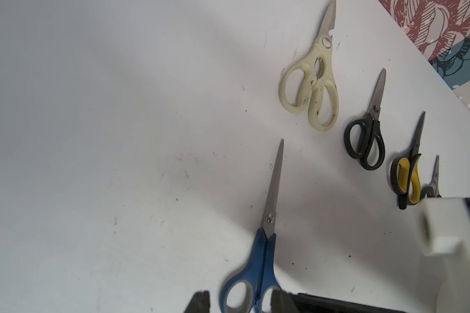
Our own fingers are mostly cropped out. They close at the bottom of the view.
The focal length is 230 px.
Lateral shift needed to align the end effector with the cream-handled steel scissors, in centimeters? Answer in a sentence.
It comes to 9.7 cm to the right.
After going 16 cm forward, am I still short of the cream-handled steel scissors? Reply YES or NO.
YES
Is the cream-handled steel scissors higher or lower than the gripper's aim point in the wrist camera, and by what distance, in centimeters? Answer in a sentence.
I'd say 4.4 cm up.
